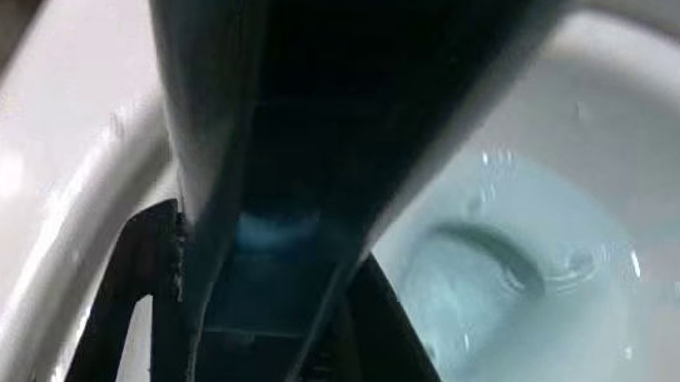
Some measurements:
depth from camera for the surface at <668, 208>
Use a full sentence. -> In this image, the depth of the surface at <668, 208> is roughly 36.9 cm.
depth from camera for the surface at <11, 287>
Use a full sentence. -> In this image, the depth of the surface at <11, 287> is roughly 22.0 cm.
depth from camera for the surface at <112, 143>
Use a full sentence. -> In this image, the depth of the surface at <112, 143> is roughly 23.6 cm.
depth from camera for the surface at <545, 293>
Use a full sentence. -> In this image, the depth of the surface at <545, 293> is roughly 41.8 cm.
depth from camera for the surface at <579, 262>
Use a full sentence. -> In this image, the depth of the surface at <579, 262> is roughly 40.6 cm.
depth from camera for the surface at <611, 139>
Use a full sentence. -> In this image, the depth of the surface at <611, 139> is roughly 36.3 cm.
